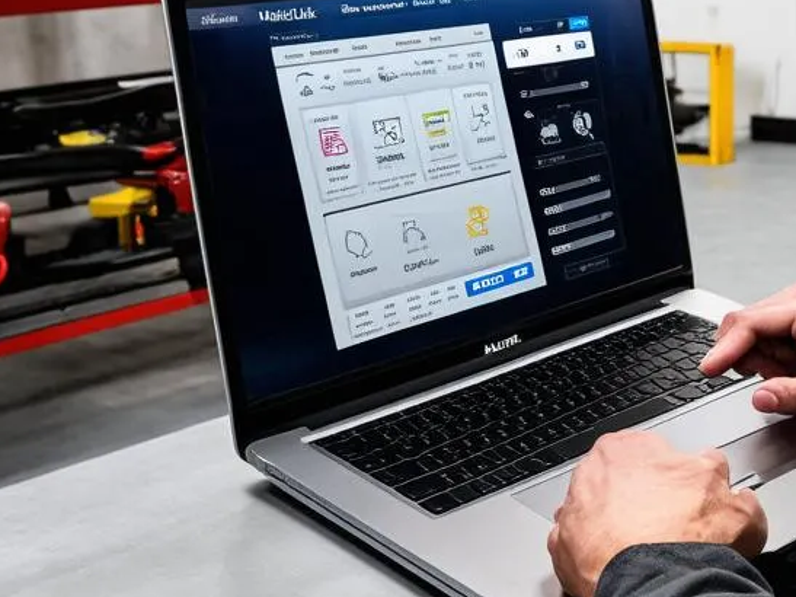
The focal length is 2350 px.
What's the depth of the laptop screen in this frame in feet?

~4.7 feet.

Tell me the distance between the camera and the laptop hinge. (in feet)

~4.9 feet.

